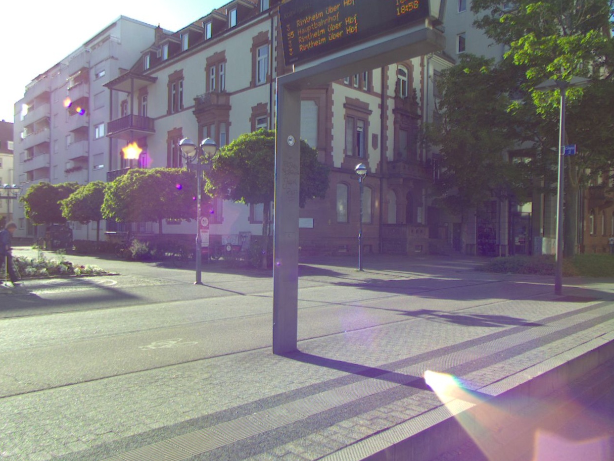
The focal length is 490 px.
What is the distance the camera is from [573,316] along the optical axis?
771 cm

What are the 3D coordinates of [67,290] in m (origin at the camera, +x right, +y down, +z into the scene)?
(-5.48, 1.32, 10.68)

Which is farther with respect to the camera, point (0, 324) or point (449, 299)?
point (449, 299)

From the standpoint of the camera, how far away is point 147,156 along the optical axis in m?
37.4

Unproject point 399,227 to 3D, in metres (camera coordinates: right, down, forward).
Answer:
(5.47, -0.19, 30.65)

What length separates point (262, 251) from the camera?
63.7 feet

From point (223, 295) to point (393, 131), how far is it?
23163 mm

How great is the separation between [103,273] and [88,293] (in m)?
4.33

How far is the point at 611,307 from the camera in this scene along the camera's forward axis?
8865mm

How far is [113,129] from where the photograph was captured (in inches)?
1462

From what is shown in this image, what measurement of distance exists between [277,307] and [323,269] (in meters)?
9.65

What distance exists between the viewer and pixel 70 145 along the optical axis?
46966 mm

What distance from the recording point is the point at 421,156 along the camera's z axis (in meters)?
34.4

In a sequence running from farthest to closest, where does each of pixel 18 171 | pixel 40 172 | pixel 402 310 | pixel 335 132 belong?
pixel 18 171
pixel 40 172
pixel 335 132
pixel 402 310

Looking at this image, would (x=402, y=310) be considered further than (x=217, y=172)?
No

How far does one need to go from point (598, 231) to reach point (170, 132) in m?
33.6

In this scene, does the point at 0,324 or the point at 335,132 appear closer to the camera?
the point at 0,324

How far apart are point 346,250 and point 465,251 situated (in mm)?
8508

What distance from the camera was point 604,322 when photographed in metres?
7.18

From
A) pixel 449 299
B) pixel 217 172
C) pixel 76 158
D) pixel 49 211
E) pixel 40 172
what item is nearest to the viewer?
pixel 449 299

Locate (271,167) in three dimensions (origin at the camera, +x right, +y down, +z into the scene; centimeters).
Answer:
(-126, -214, 1727)

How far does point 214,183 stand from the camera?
1789 centimetres

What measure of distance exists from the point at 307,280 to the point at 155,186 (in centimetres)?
1095
